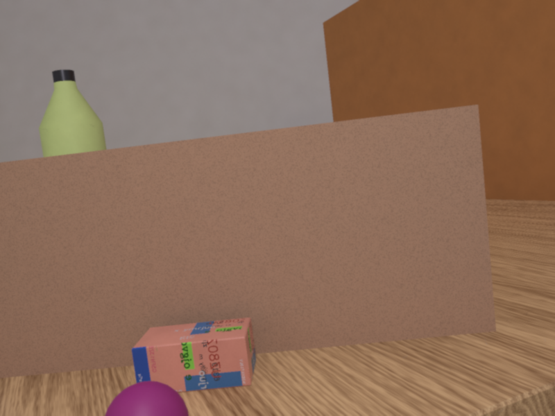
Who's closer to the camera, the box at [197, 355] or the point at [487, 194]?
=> The box at [197, 355].
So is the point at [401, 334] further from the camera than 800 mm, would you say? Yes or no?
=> No.
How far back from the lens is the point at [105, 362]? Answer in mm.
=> Around 404 mm.
